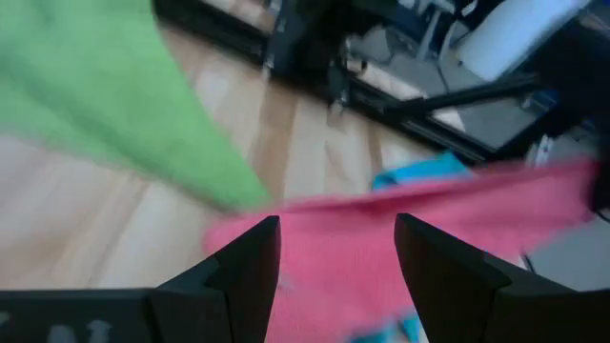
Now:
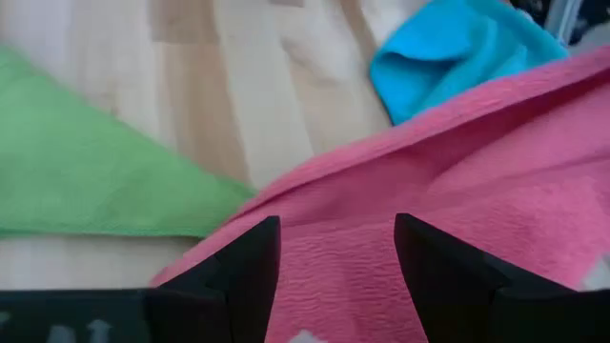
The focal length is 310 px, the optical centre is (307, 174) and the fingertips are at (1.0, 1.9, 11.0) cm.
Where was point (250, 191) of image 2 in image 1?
[279, 198]
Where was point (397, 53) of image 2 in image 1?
[393, 180]
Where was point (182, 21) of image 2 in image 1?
[276, 119]
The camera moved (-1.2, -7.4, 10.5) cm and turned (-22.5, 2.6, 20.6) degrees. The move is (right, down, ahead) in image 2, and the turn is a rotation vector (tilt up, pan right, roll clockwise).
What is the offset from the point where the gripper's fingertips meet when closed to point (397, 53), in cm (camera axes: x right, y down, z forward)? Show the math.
Same point in image 1: (393, 180)
Lens distortion: small
With the camera's turn undone = (393, 180) rotated by (22.5, -2.6, -20.6) degrees = (359, 24)
Disparity in x = 359 − 397 = -38 px
Pixels from centre = 359 − 307 = 52 px
Depth = (focal length × move right − pixels from centre × move ahead) / disparity = (310 × (-1.2) − 52 × 10.5) / (-38) = (-372 − 546) / (-38) = -918 / (-38) = 24.2 cm
Right of the camera = (x − centre x) × depth / focal length = (397 − 307) × 24.2 / 310 = 7.0 cm
Down from the camera = (y − centre y) × depth / focal length = (53 − 174) × 24.2 / 310 = -9.4 cm
From the fingertips = (right, down, depth) − fingertips = (7.0, -9.4, 24.2) − (1.0, 1.9, 11.0) = (6.0, -11.3, 13.2) cm
Between the fingers? no
